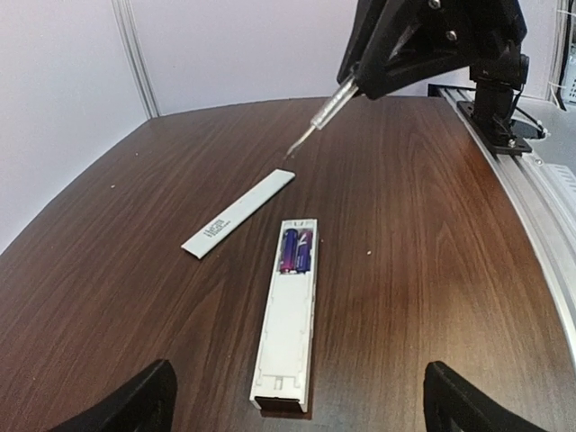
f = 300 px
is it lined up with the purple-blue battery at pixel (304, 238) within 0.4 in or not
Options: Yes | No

No

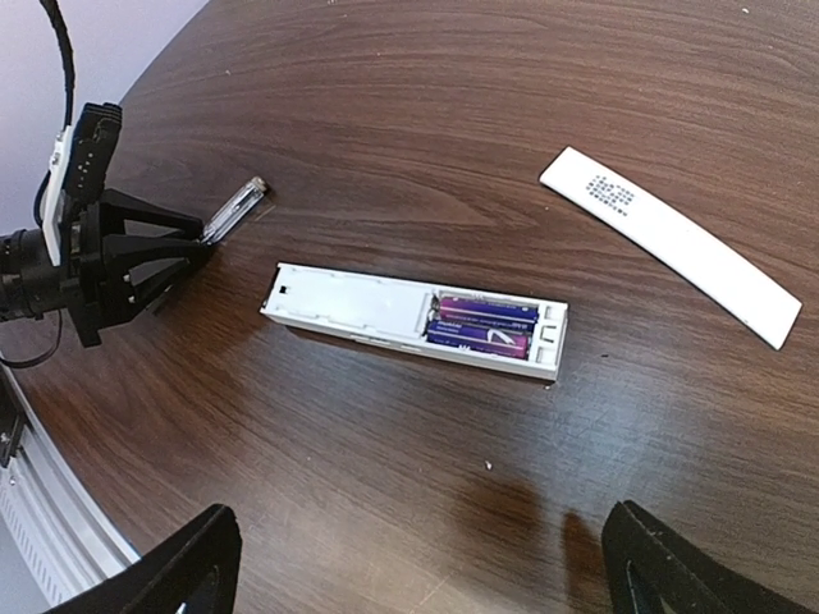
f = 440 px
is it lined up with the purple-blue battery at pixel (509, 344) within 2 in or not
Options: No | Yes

Yes

